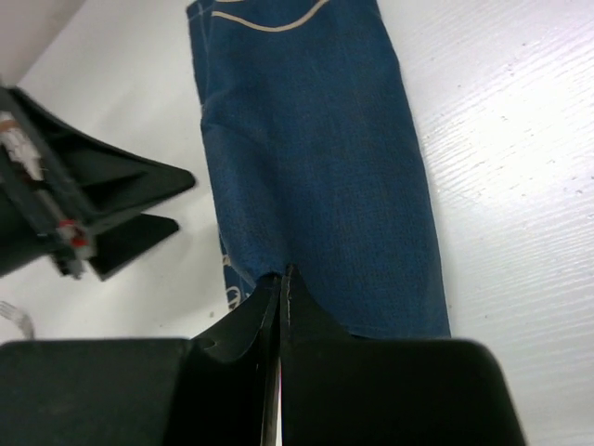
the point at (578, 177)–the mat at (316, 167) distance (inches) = 6.1
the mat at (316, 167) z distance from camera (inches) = 10.2
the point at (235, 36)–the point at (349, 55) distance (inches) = 4.2
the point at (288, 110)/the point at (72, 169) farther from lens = point at (288, 110)
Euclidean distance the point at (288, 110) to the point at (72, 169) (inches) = 5.9
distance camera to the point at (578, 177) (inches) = 7.9
